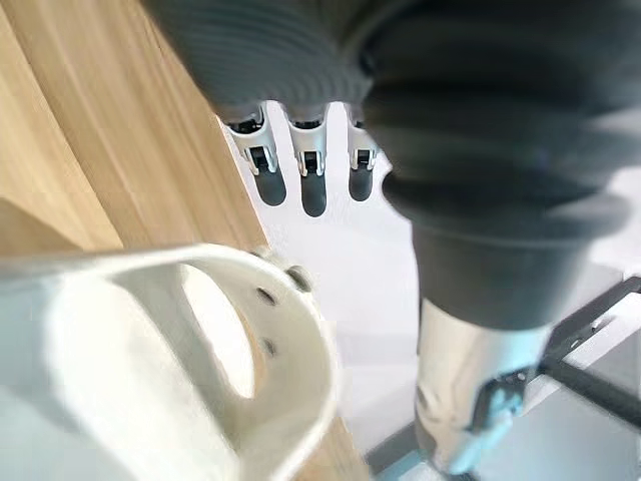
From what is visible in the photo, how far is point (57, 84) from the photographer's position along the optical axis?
9.4 cm

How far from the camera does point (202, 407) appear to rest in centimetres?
10.0

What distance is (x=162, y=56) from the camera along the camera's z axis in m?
0.104

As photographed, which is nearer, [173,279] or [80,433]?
[80,433]

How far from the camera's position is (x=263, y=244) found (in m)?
0.123

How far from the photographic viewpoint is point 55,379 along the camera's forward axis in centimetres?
6.4

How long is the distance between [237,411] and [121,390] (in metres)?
0.042

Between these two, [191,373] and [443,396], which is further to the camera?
[191,373]

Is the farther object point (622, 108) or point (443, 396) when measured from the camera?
point (443, 396)

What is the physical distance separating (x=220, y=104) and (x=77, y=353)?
6.9 centimetres

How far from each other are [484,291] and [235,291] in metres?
0.085

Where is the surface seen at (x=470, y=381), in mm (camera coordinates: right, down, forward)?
(29, 27, 61)

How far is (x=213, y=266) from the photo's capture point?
0.355 feet

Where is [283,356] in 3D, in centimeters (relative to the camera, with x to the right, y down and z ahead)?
(-1.6, 3.8, 10.5)

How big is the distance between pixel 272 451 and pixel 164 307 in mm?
63

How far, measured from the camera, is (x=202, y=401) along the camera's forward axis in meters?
0.103

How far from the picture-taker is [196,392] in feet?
0.344

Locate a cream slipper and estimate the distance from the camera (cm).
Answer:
(291, 351), 10.0 cm
